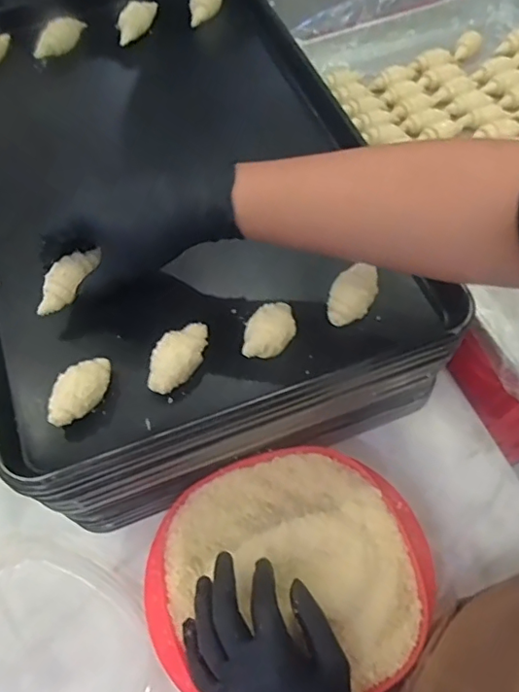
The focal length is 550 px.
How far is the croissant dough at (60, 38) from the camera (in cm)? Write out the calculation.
Edge pixels: (33, 55), (86, 24)
Actual size ≈ 7.3 cm
Apparent size = √((86 - 33)² + (55 - 24)²) = 61 px
Distance = focal length · actual size / apparent size = 550 · 7.3 / 61 = 65.8 cm
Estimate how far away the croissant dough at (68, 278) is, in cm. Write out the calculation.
Edge pixels: (86, 251), (41, 316)
Actual size ≈ 6.6 cm
Apparent size = √((86 - 41)² + (316 - 251)²) = 79 px
Distance = focal length · actual size / apparent size = 550 · 6.6 / 79 = 45.9 cm
